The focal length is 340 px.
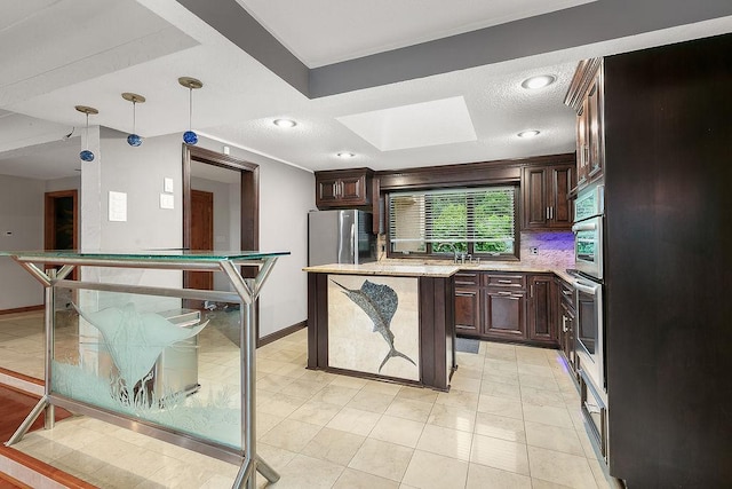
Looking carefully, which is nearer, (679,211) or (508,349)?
(679,211)

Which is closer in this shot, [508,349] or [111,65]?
[111,65]

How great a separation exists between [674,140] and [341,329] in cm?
266

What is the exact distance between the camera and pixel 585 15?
154 cm

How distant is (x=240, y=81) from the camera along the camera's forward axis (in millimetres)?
1937

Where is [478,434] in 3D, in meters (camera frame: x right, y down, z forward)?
(0.72, 1.22, 2.16)

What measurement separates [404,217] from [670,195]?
370cm

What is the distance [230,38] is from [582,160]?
2.19m

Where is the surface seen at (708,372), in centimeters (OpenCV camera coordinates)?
(155, 58, 153)

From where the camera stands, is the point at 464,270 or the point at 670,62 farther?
the point at 464,270

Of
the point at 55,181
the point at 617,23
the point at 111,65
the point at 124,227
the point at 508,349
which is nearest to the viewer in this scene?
the point at 617,23

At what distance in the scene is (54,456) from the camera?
1922mm

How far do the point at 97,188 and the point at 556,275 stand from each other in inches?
171

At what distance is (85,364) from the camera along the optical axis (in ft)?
6.50

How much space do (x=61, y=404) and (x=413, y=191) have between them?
4.31m

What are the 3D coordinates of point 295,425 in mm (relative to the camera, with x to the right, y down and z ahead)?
(-476, 1224, 2283)

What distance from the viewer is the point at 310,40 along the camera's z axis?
186 cm

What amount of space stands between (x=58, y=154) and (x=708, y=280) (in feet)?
20.3

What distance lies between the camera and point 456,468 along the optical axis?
1.84m

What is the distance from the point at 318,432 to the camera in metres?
2.20

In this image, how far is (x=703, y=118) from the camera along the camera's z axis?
1.54 meters

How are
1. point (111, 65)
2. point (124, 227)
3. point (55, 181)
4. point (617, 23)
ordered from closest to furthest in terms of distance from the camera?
point (617, 23) → point (111, 65) → point (124, 227) → point (55, 181)

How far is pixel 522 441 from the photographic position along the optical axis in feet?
6.86
